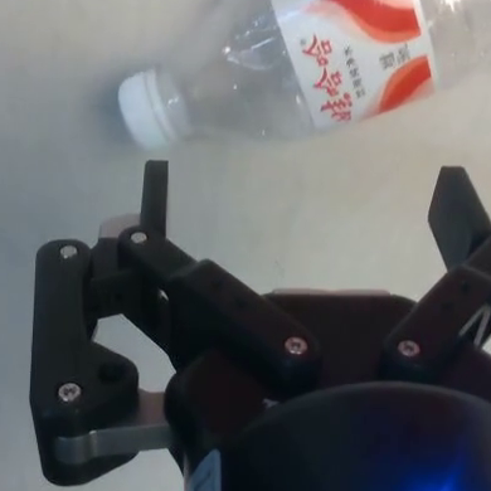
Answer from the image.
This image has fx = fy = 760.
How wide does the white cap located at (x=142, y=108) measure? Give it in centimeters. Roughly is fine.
About 2 centimeters, judging by the image.
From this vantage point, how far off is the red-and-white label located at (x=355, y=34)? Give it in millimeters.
I'd say 276 millimeters.
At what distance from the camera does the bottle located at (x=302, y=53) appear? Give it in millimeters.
Roughly 281 millimeters from the viewpoint.
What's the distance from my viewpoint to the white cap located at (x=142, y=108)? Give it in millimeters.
Approximately 311 millimeters.
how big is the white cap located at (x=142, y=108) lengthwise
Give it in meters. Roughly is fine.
I'd guess 0.03 meters.
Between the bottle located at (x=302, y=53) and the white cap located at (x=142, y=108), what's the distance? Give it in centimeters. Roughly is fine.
approx 7 centimeters
